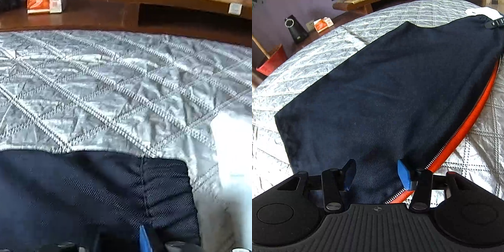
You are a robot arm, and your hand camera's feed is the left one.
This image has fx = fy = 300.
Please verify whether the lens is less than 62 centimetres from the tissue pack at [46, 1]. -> nope
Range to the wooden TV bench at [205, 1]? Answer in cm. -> about 85.0 centimetres
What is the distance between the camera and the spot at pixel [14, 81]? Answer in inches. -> about 15.0 inches
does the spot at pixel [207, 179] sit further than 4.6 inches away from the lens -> yep
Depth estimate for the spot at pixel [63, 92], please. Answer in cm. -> about 36.3 centimetres
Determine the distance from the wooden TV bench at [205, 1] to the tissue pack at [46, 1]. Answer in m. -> about 0.551 metres
